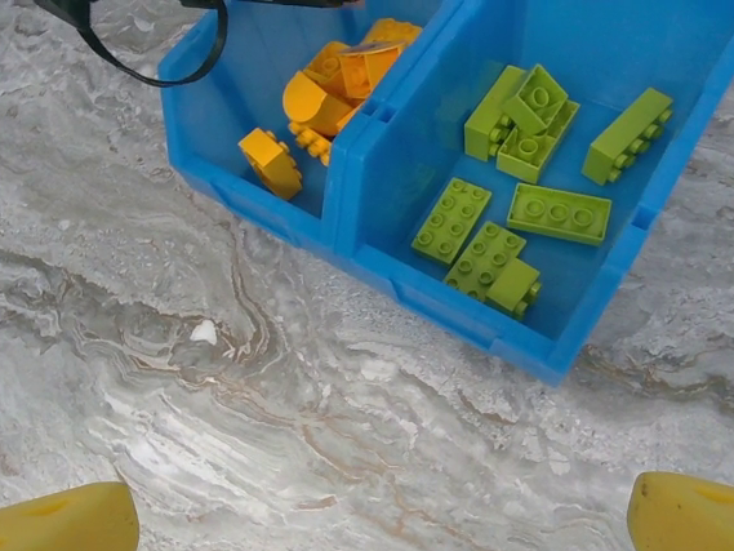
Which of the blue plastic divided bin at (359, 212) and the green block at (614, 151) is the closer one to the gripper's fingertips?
the blue plastic divided bin
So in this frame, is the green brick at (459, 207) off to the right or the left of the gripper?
right
